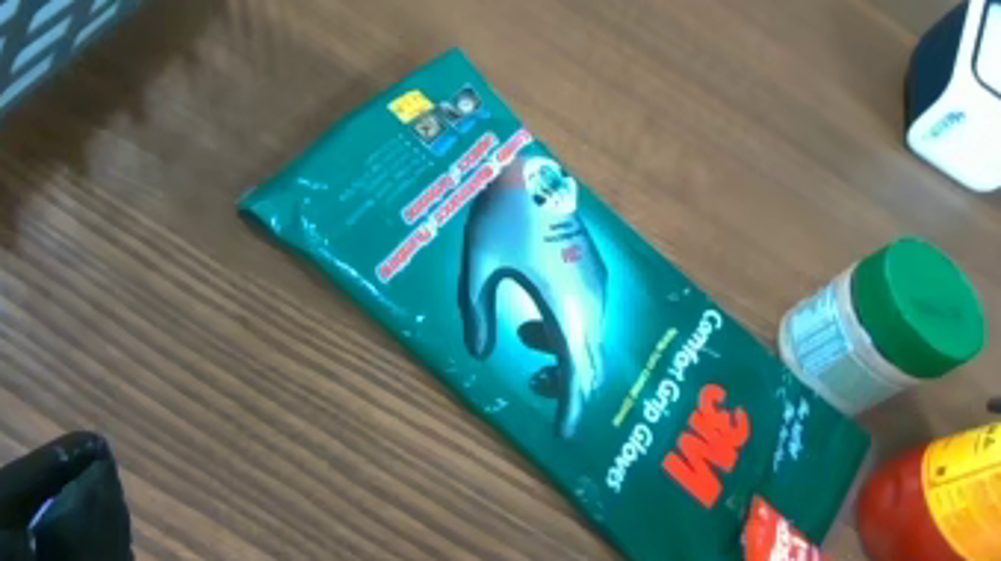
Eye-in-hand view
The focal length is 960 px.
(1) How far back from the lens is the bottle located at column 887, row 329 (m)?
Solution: About 0.444 m
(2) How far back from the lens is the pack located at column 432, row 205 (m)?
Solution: About 0.414 m
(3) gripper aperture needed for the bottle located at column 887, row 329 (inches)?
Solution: About 2.3 in
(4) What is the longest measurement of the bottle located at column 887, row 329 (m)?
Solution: About 0.094 m
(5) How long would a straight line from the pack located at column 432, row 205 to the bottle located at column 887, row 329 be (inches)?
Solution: About 8.5 in
